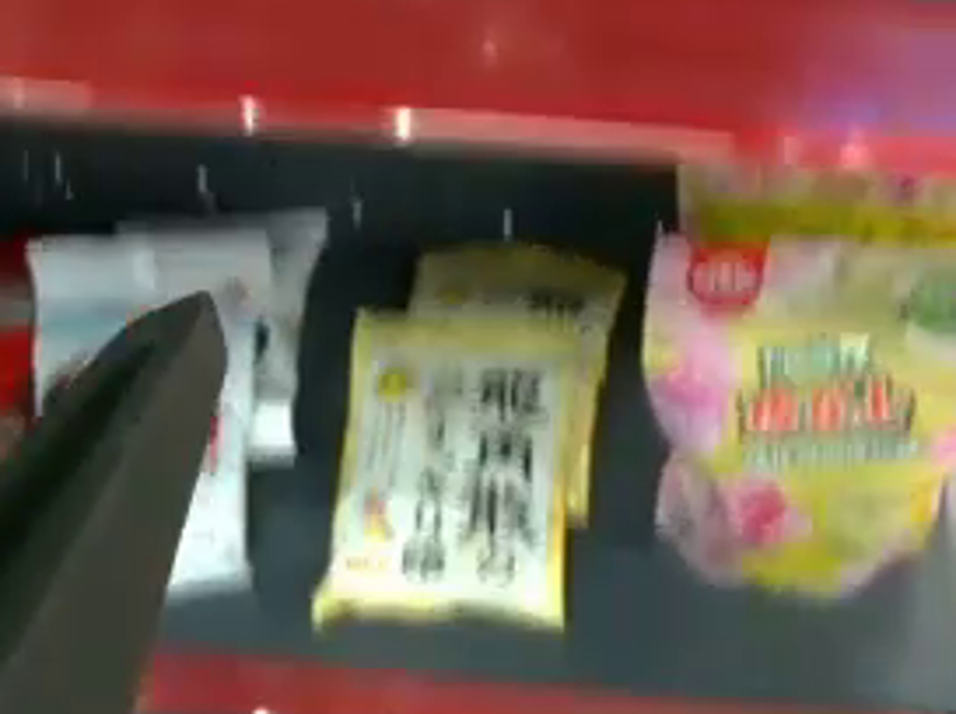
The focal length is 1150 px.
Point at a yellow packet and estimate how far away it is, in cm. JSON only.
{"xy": [463, 463], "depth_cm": 63.8}
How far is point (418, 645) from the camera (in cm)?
59.8
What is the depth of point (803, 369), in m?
0.526
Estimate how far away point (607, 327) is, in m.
0.706
